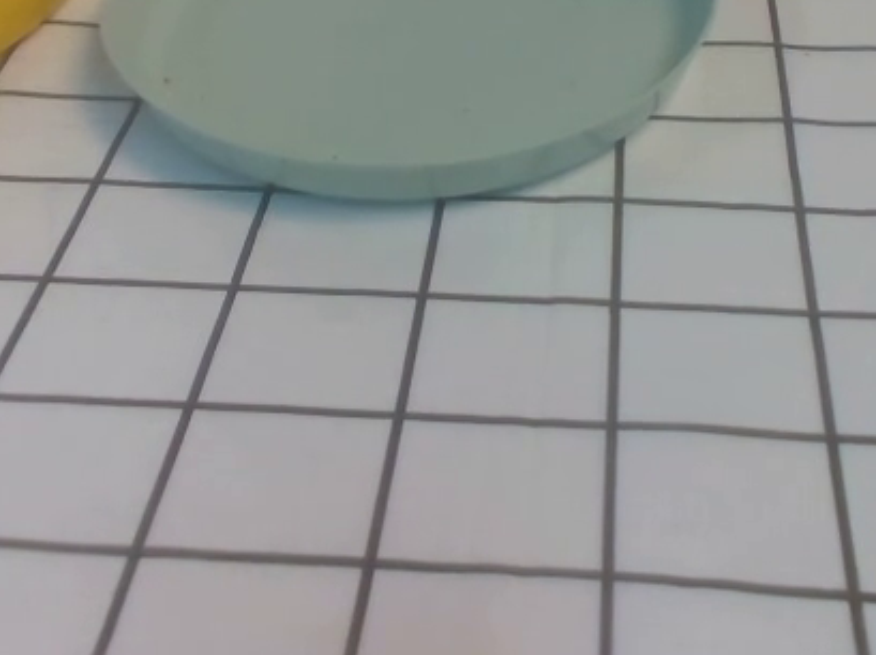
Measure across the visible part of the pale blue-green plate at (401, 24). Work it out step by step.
Real span ~ 18.7 cm
Edge pixels: (101, 23), (705, 23)
Span in pixels = 705 - 101 = 604 px
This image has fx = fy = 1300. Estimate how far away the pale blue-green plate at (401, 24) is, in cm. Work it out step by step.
Distance = focal length * real span / span in pixels = 1300 * 18.7 / 604 = 40.2 cm
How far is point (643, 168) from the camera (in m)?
0.37
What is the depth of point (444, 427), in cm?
30.1
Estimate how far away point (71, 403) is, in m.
0.31
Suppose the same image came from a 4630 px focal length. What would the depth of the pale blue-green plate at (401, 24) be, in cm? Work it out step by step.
Distance = focal length * real span / span in pixels = 4630 * 18.7 / 604 = 143.3 cm
